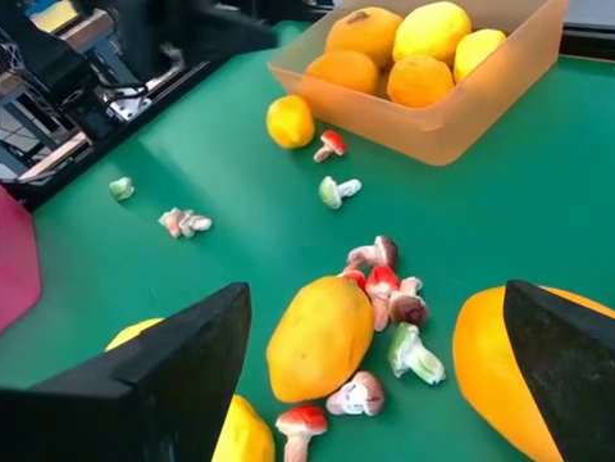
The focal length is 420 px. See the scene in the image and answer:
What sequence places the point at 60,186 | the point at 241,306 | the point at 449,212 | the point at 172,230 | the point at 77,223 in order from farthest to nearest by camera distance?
the point at 60,186
the point at 77,223
the point at 172,230
the point at 449,212
the point at 241,306

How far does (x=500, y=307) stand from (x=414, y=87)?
23.7 cm

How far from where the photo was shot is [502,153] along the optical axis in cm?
32.6

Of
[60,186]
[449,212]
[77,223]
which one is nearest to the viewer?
[449,212]

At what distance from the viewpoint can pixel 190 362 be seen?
0.076m

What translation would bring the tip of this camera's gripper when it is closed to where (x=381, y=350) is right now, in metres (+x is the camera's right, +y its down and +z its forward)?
(0.027, 0.058, 0.156)

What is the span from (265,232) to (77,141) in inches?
20.17

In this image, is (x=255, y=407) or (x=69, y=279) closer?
(x=255, y=407)

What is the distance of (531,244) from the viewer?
26.5 centimetres

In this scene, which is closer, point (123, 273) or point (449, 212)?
point (449, 212)

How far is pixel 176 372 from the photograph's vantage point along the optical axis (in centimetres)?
7.2

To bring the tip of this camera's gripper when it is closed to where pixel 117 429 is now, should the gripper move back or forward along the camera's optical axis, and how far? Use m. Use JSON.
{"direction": "back", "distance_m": 0.050}

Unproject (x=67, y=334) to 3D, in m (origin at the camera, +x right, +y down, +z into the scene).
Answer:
(-0.235, 0.101, 0.432)

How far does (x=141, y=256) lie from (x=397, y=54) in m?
0.342

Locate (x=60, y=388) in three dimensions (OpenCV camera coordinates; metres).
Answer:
(-0.034, 0.022, 0.060)

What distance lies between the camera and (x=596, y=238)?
0.813ft

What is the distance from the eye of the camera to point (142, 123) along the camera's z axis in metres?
0.715

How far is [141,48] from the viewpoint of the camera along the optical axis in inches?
12.06

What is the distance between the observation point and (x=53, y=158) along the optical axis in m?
0.758

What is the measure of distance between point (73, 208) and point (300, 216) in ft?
1.301

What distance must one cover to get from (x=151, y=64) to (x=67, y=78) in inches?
15.02

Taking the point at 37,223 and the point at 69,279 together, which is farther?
the point at 37,223

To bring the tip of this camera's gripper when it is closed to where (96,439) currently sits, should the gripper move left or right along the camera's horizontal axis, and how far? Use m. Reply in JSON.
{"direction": "left", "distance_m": 0.046}

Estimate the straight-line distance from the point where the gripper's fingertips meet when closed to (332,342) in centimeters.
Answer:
13.5

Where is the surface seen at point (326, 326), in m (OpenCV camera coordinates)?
(0.011, 0.054, 0.236)

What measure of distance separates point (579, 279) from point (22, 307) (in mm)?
542

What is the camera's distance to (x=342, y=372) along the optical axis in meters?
0.240
